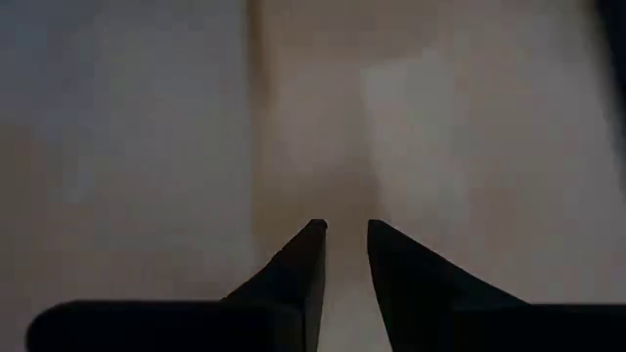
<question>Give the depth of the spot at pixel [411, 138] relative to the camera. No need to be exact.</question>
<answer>It's about 15 centimeters away.</answer>
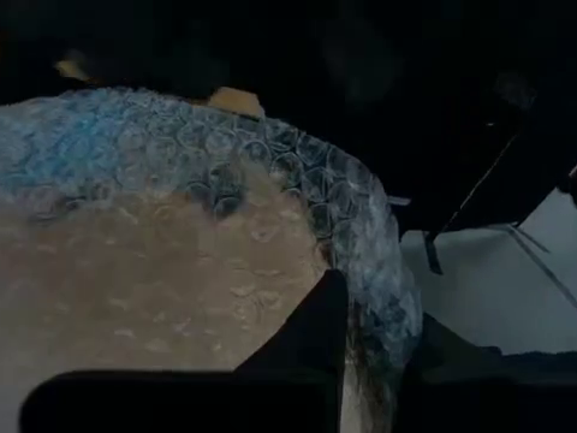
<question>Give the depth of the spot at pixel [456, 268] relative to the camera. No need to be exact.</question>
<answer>It's about 178 centimeters away.</answer>
